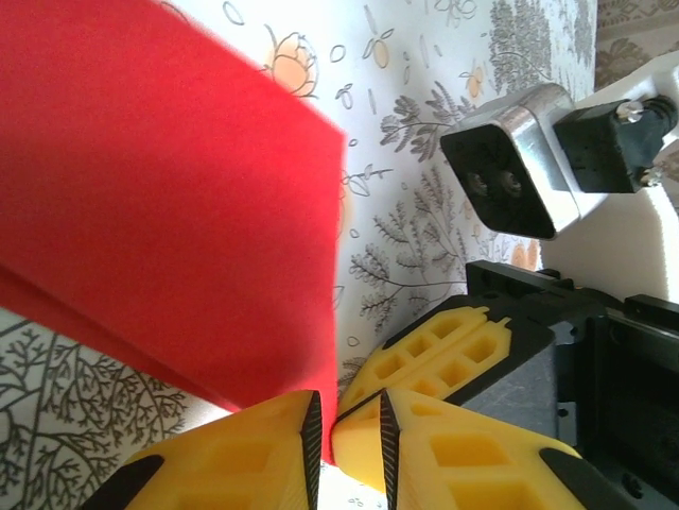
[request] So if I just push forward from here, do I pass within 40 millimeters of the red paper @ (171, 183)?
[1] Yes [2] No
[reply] 2
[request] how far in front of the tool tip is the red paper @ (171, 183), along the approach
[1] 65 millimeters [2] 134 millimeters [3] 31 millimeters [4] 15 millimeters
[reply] 4
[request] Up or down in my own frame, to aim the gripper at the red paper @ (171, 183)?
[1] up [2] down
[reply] 1
